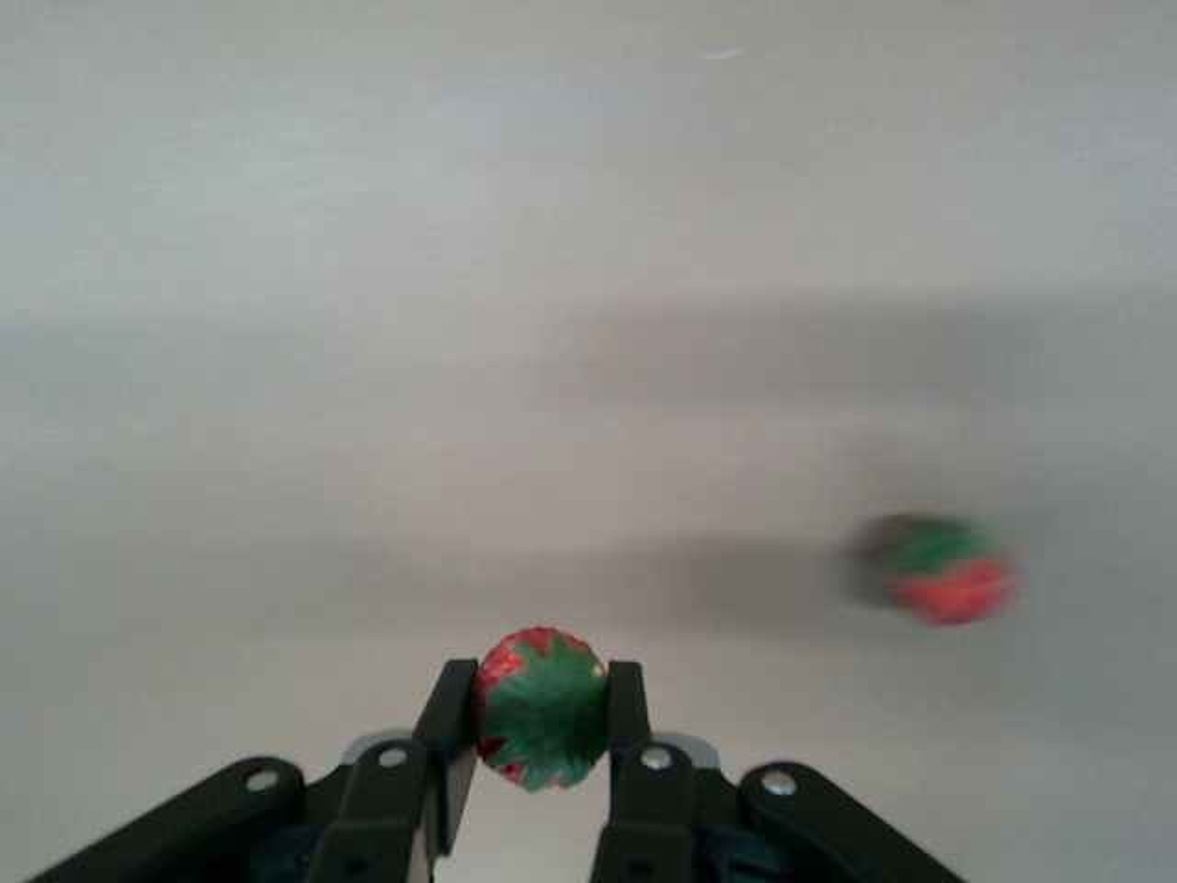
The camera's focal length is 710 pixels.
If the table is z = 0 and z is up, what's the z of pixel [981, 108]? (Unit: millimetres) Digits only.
0

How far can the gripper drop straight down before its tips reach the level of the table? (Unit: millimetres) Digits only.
88

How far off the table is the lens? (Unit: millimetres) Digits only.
228

